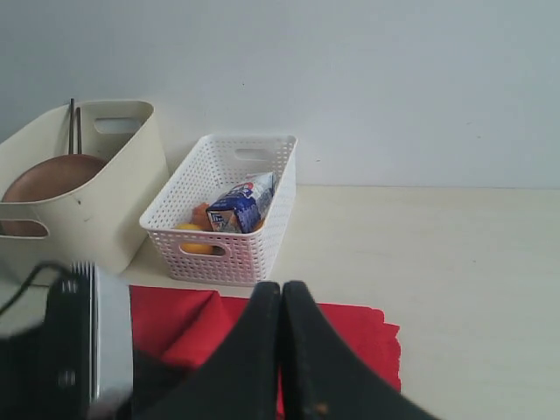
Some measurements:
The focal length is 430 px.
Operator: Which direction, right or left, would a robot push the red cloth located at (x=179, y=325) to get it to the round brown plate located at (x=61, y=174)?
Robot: Left
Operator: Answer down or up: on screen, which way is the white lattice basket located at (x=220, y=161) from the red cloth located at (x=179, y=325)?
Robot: Up
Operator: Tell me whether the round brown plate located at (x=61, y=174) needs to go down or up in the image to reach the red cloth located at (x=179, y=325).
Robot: Down
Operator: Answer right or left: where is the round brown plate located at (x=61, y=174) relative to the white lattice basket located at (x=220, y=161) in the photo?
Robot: Left
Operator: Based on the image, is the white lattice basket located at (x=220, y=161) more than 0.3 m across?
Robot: No
